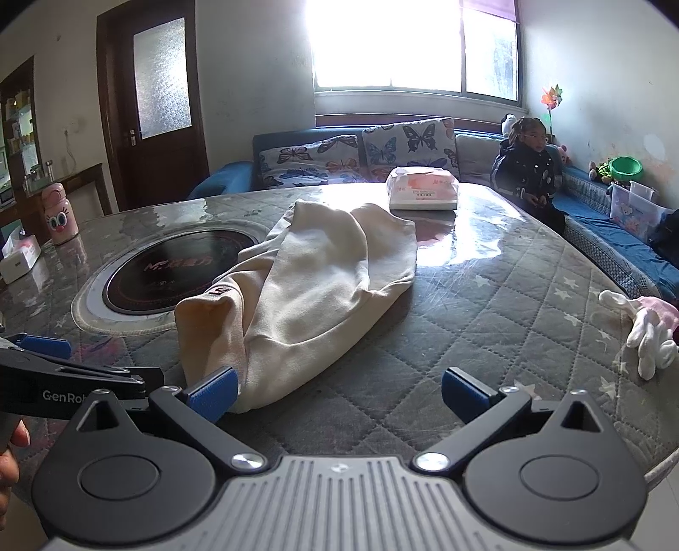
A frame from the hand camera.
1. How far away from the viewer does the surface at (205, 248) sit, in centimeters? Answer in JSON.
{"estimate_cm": 44.1}
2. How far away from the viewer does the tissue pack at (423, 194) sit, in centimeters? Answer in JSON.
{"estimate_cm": 50.0}
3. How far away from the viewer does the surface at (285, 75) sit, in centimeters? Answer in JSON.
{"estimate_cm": 169.2}
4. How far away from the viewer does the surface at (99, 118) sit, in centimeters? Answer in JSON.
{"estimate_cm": 160.1}
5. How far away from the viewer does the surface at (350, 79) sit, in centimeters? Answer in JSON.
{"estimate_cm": 230.4}
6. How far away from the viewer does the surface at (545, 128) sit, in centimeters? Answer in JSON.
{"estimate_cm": 124.8}
